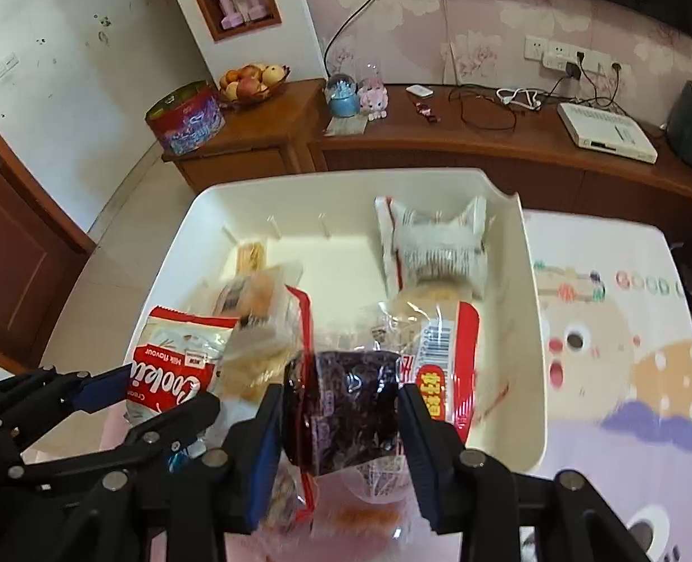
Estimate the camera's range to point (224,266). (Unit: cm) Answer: I'd say 37.7 centimeters.
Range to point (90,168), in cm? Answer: Depth: 156.0 centimeters.
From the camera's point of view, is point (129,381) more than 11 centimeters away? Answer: yes
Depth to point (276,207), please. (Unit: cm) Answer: Looks like 34.9 centimeters.
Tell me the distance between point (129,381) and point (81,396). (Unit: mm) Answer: That's roughly 32 millimeters.
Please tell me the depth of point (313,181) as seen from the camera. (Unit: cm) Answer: That's 31.4 centimeters.
